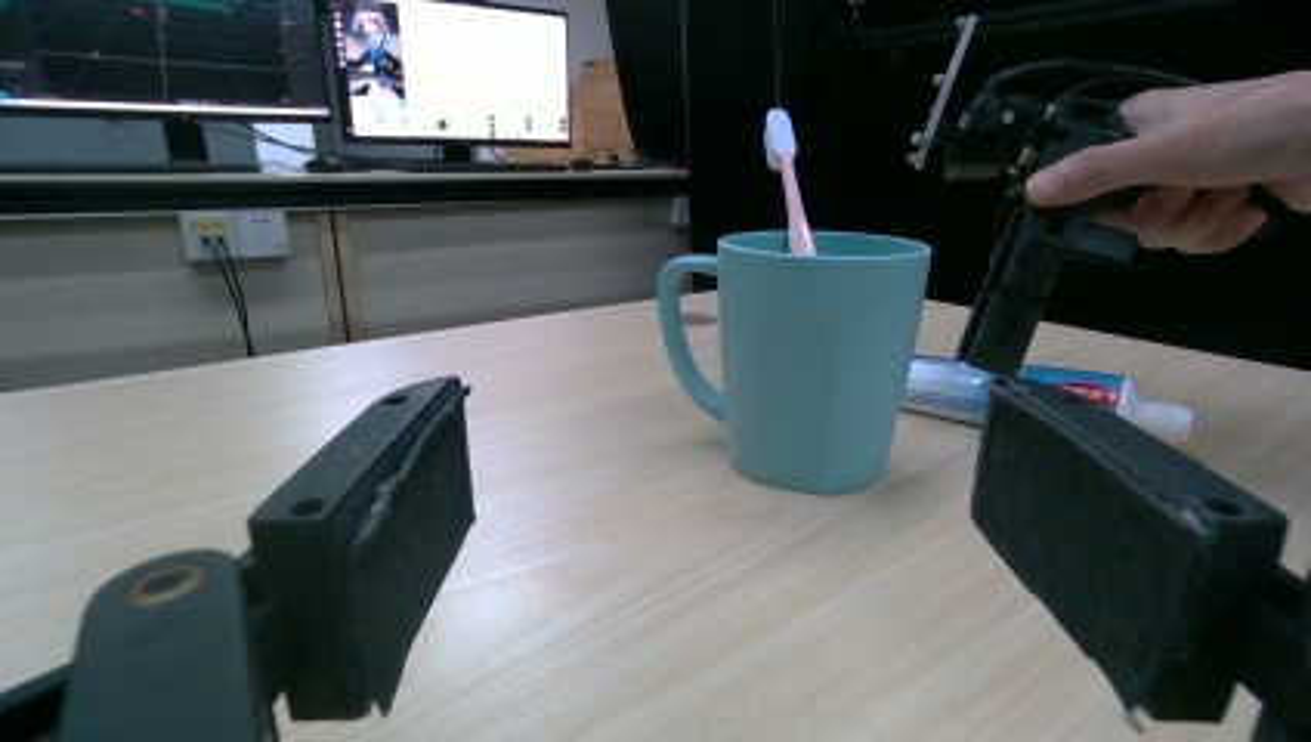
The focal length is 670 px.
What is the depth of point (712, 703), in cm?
17.5
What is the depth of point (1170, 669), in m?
0.066
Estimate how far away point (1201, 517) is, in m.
0.063
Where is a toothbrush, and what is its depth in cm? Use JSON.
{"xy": [790, 177], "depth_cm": 32.3}
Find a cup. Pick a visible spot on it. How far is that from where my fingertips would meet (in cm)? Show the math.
Where the fingertips would meet: pixel (712, 416), depth ≈ 11.4 cm
Cup: pixel (820, 357), depth ≈ 25.7 cm
Ahead = object depth − fingertip depth = 25.7 − 11.4 = 14.3 cm
Right of the fingertips ≈ 5.4 cm
Down from the fingertips ≈ -1.3 cm
Total distance = √(ahead² + right² + down²) = √(14.3² + 5.4² + (-1.3)²) = 15.3 cm
